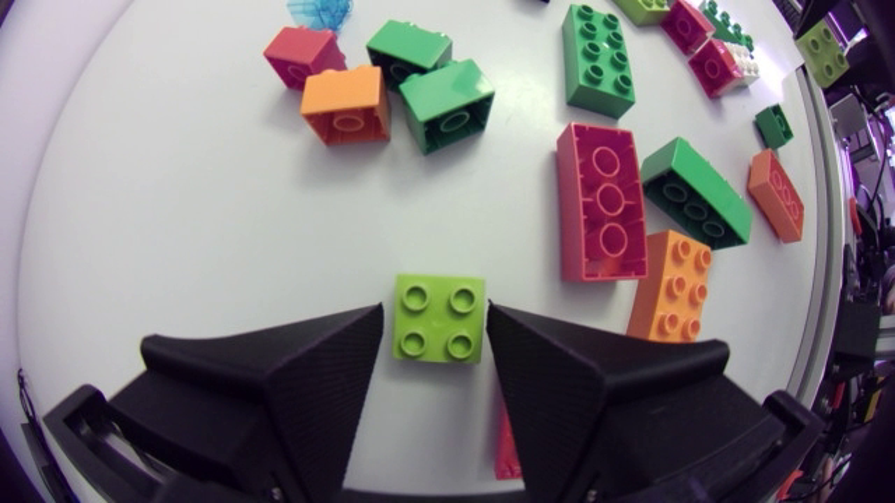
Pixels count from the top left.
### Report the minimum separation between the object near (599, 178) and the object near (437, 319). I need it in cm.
3.3 centimeters

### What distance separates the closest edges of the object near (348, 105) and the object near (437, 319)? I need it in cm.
5.7 centimeters

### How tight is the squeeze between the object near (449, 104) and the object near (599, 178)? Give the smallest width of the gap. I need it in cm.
3.1 centimeters

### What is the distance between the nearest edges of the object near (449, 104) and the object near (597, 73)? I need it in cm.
4.2 centimeters

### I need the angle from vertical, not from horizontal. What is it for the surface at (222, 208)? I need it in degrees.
90 degrees

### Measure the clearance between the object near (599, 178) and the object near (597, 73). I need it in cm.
1.8 centimeters

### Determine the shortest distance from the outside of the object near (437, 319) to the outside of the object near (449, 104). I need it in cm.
4.9 centimeters

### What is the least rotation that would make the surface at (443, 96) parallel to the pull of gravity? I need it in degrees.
90 degrees

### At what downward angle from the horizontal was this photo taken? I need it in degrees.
84 degrees

